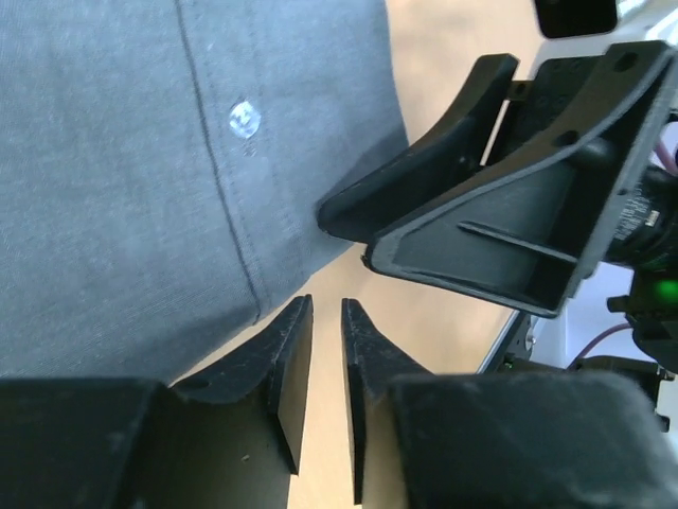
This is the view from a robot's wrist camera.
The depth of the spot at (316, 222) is 187 mm.
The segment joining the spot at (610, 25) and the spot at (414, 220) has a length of 132 mm.
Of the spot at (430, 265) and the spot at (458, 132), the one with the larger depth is the spot at (458, 132).
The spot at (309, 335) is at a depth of 104 mm.
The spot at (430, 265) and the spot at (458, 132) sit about 78 mm from each other.
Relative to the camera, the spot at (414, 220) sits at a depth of 145 mm.
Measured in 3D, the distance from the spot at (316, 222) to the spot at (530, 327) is 427 mm.
